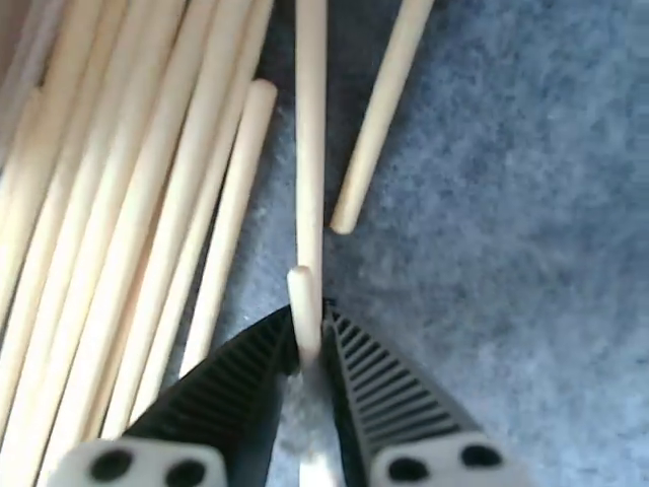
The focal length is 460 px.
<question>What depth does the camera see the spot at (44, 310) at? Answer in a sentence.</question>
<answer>The distance between the lens and the spot at (44, 310) is 0.119 m.</answer>
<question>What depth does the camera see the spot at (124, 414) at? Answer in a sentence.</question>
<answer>The distance between the lens and the spot at (124, 414) is 0.133 m.</answer>
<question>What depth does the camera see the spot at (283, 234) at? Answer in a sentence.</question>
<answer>The distance between the lens and the spot at (283, 234) is 0.110 m.</answer>
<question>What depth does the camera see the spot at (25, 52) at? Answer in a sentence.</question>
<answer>The distance between the lens and the spot at (25, 52) is 0.090 m.</answer>
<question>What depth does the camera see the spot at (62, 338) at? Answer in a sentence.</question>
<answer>The distance between the lens and the spot at (62, 338) is 0.122 m.</answer>
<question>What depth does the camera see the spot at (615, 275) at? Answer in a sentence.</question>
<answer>The distance between the lens and the spot at (615, 275) is 0.111 m.</answer>
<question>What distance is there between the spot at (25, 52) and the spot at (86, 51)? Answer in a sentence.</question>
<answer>The distance of the spot at (25, 52) from the spot at (86, 51) is about 0.012 m.</answer>
